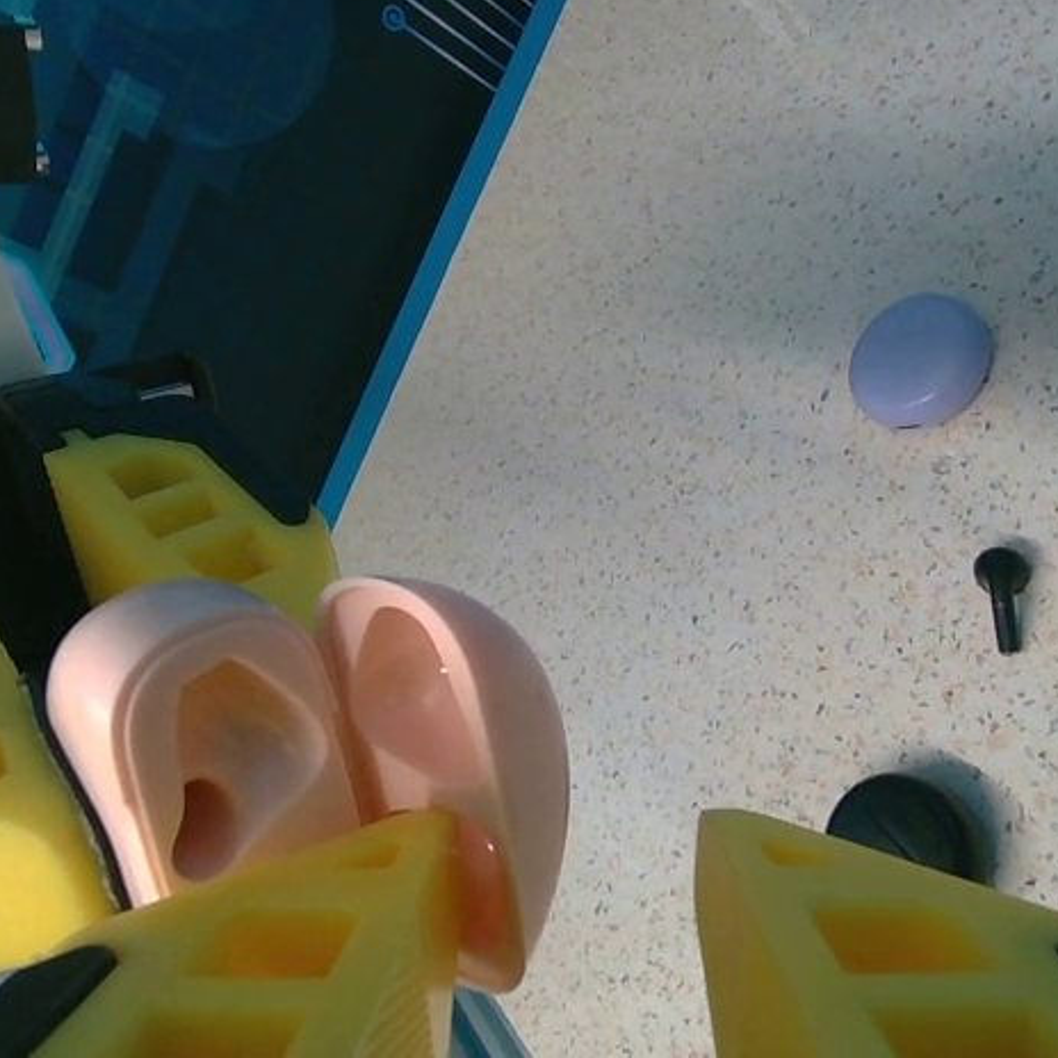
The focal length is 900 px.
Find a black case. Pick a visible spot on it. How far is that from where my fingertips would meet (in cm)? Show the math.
Where the fingertips would meet: at (577, 851), depth ≈ 9.3 cm
Black case: at (904, 819), depth ≈ 25.9 cm
Ahead = object depth − fingertip depth = 25.9 − 9.3 = 16.6 cm
Right of the fingertips ≈ 9.8 cm
Down from the fingertips ≈ 5.3 cm
Total distance = √(ahead² + right² + down²) = √(16.6² + 9.8² + 5.3²) = 20.0 cm
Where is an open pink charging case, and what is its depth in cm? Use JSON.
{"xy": [265, 742], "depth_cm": 8.6}
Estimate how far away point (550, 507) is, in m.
0.48
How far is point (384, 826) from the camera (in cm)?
8.3
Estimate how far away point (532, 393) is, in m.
0.52
